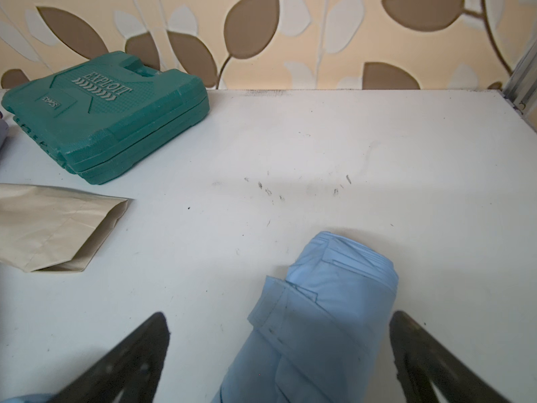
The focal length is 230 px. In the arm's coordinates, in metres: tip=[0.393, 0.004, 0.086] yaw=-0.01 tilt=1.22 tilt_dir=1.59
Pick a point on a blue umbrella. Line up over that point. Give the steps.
Blue umbrella: pixel (325, 314)
Going straight down, the gripper lands at: (282, 346)
Gap right in the image ≈ 0.025 m
Gap up in the image ≈ 0.014 m
Image right, in the arm's axes = (cos(yaw), sin(yaw)) = (cos(-0.01), sin(-0.01)) = (1.000, -0.010)
Image up, in the arm's axes = (-sin(yaw), cos(yaw)) = (0.010, 1.000)
Move = gap right × image right + gap up × image up = 0.025 × (1.000, -0.010) + 0.014 × (0.010, 1.000) = (0.025, 0.014) m
Goal = tip + move = (0.393, 0.004) + (0.025, 0.014) = (0.418, 0.018) m
Length of the move = √(0.025² + 0.014²) = 0.029 m
Lined up already (within 0.02 m)? 0.029 ≥ 0.02, so no
